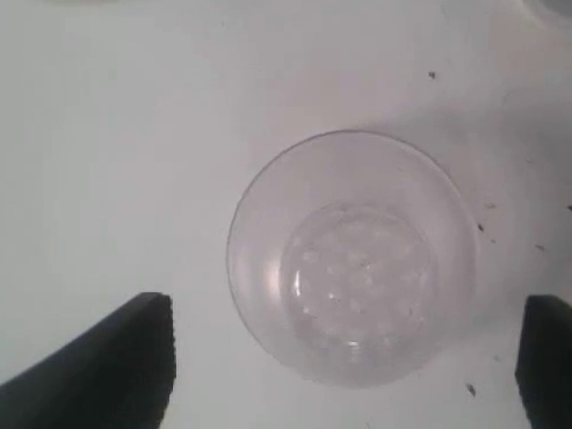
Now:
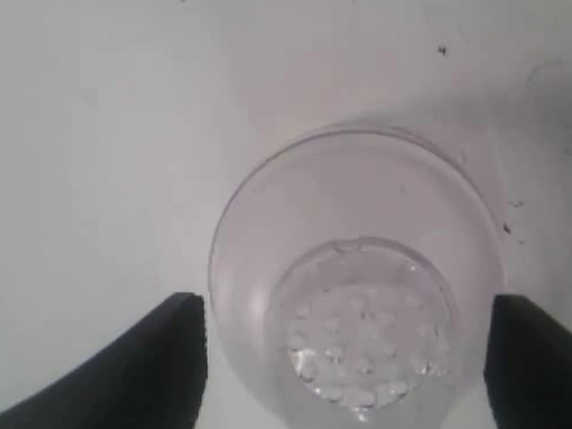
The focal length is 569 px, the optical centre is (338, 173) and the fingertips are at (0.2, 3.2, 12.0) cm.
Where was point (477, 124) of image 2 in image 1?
[458, 136]
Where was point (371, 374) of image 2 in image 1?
[364, 314]
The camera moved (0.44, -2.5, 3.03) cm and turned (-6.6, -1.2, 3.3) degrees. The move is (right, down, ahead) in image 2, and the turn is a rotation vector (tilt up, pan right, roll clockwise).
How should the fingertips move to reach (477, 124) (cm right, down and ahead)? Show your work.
Match in image 1: (458, 136)
Lens distortion: small
With the camera's turn undone = (458, 136) rotated by (6.6, 1.2, -3.3) degrees = (468, 62)
Disparity in y = 62 - 124 = -62 px
Pixels from centre = 62 - 173 = -111 px
Depth = (focal length * move down - pixels from centre * move ahead) / disparity = (569 * (-2.5) - (-111) * 3.03) / (-62) = (-1422.5 - (-336.33)) / (-62) = -1086.17 / (-62) = 17.5 cm
Right of the camera = (x - centre x) * depth / focal length = (477 - 338) * 17.5 / 569 = 4.3 cm
Down from the camera = (y - centre y) * depth / focal length = (124 - 173) * 17.5 / 569 = -1.5 cm
From the fingertips = (right, down, depth) - fingertips = (4.3, -1.5, 17.5) - (0.2, 3.2, 12.0) = (4.1, -4.7, 5.5) cm
Would the fingertips close on that exact spot? no
